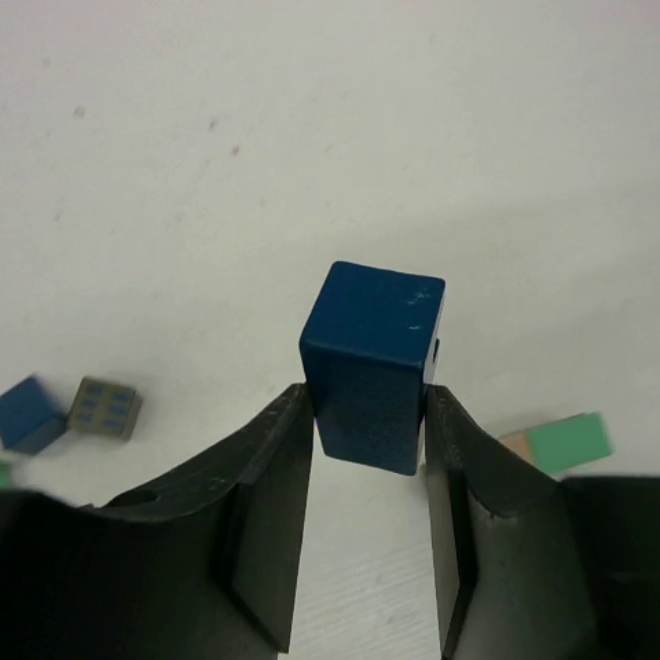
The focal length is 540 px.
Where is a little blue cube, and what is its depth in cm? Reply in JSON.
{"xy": [26, 414], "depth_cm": 29.1}
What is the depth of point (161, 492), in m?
0.07
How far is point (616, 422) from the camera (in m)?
0.43
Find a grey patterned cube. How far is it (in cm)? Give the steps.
Position in the image: (105, 407)
Endpoints: (98, 435), (111, 381)
Apparent span = sqrt((111 - 98)^2 + (435 - 381)^2) = 56 px
True span: about 3.0 cm
Depth = focal length * true span / apparent span = 540 * 3.0 / 56 = 28.9 cm
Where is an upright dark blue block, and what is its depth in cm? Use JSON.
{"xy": [373, 360], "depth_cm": 11.4}
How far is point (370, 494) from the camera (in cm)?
35.8
